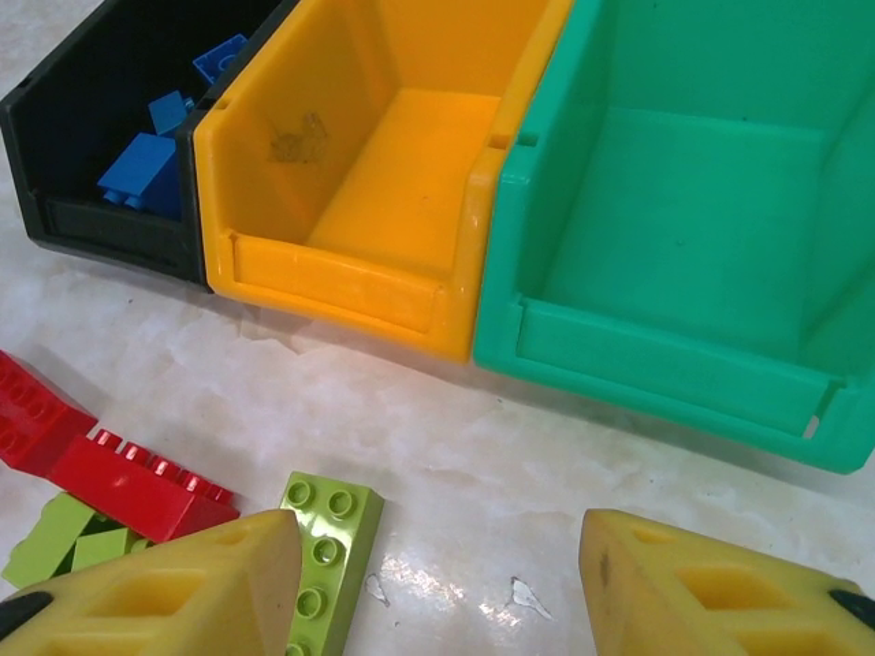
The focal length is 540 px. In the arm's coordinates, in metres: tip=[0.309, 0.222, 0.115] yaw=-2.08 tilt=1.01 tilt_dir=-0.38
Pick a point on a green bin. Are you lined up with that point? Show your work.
Green bin: at (684, 205)
Spot straight below the gripper: (502, 595)
Offset right in the picture: about 0.093 m
Offset up in the picture: about 0.154 m
Picture right, in the arm's axes = (cos(yaw), sin(yaw)) = (cos(-2.08), sin(-2.08)) = (-0.487, -0.873)
Picture up, in the arm's axes = (-sin(yaw), cos(yaw)) = (0.873, -0.487)
Move = offset right * picture right + offset up * picture up = 0.093 * (-0.487, -0.873) + 0.154 * (0.873, -0.487) = (0.089, -0.156) m
New position = tip + move = (0.309, 0.222) + (0.089, -0.156) = (0.398, 0.066) m
Distance to move = sqrt(0.089^2 + (-0.156)^2) = 0.180 m
Lined up (within 0.02 m)? 0.180 >= 0.02, so no
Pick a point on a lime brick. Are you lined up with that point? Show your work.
Lime brick: at (330, 554)
Spot straight below the gripper: (502, 595)
Offset right in the picture: about -0.055 m
Offset up in the picture: about 0.013 m
Picture right, in the arm's axes = (cos(yaw), sin(yaw)) = (cos(-2.08), sin(-2.08)) = (-0.487, -0.873)
Picture up, in the arm's axes = (-sin(yaw), cos(yaw)) = (0.873, -0.487)
Move = offset right * picture right + offset up * picture up = -0.055 * (-0.487, -0.873) + 0.013 * (0.873, -0.487) = (0.038, 0.042) m
New position = tip + move = (0.309, 0.222) + (0.038, 0.042) = (0.347, 0.264) m
Distance to move = sqrt(0.038^2 + 0.042^2) = 0.057 m
Lined up (within 0.02 m)? 0.057 >= 0.02, so no
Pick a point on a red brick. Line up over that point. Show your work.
Red brick: at (129, 477)
Spot straight below the gripper: (502, 595)
Offset right in the picture: about -0.129 m
Offset up in the picture: about 0.039 m
Picture right, in the arm's axes = (cos(yaw), sin(yaw)) = (cos(-2.08), sin(-2.08)) = (-0.487, -0.873)
Picture up, in the arm's axes = (-sin(yaw), cos(yaw)) = (0.873, -0.487)
Move = offset right * picture right + offset up * picture up = -0.129 * (-0.487, -0.873) + 0.039 * (0.873, -0.487) = (0.097, 0.094) m
New position = tip + move = (0.309, 0.222) + (0.097, 0.094) = (0.406, 0.316) m
Distance to move = sqrt(0.097^2 + 0.094^2) = 0.135 m
Lined up already (within 0.02 m)? 0.135 >= 0.02, so no
